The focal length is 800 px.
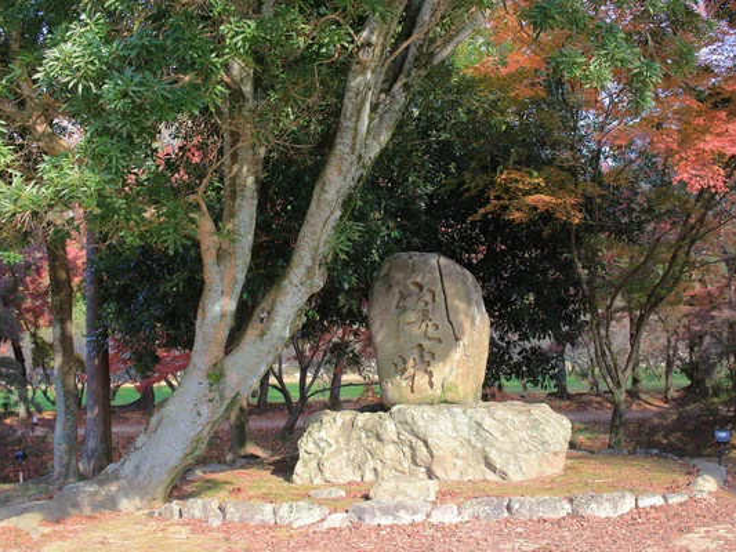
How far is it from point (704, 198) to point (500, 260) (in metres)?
3.21

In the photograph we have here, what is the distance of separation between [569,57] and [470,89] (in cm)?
422

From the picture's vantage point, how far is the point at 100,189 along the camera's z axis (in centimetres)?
663

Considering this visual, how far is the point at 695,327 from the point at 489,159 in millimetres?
8360

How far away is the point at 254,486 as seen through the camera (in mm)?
9234

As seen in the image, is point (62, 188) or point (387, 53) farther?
point (387, 53)

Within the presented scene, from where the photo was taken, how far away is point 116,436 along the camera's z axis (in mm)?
19717

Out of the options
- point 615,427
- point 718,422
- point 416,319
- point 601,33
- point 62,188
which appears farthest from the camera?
point 718,422

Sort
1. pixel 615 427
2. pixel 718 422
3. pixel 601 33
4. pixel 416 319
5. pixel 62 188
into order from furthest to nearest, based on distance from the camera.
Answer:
pixel 718 422 > pixel 615 427 > pixel 416 319 > pixel 601 33 > pixel 62 188

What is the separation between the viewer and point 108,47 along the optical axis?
21.0 ft

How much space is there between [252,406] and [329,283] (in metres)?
14.7

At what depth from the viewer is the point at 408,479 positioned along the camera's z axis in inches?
323

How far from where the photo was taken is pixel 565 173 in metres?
11.6

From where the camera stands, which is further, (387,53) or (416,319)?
(416,319)

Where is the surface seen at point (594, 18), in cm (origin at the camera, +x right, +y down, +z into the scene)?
(228, -260, 805)

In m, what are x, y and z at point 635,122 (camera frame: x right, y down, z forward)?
(3.53, -2.03, 10.54)

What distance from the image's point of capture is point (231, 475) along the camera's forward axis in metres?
10.3

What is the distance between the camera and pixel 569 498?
7404 millimetres

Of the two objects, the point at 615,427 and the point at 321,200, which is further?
the point at 615,427

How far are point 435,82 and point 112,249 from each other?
5.21 m

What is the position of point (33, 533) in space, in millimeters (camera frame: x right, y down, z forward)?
(-3054, 2353, 7230)

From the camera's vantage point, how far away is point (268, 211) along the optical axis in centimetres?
1059

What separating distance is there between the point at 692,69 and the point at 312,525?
21.1 feet
